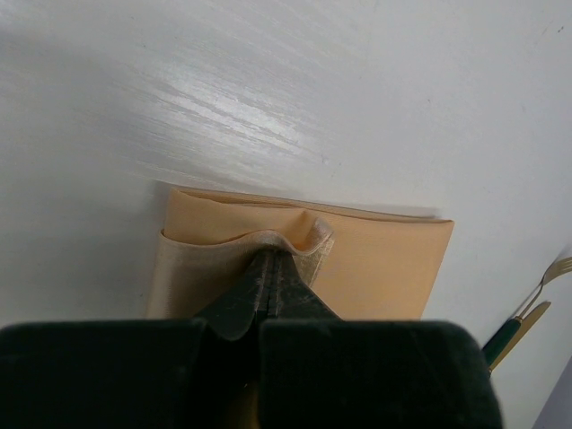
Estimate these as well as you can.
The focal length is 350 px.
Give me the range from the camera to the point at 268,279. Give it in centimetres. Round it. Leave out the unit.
11
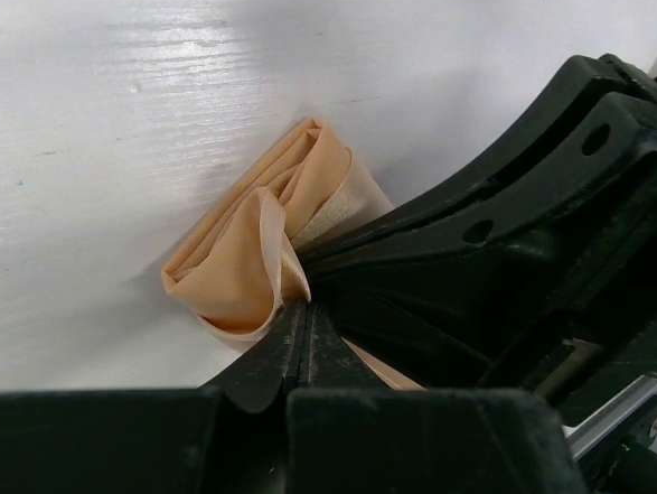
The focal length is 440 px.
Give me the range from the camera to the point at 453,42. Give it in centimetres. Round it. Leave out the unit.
19
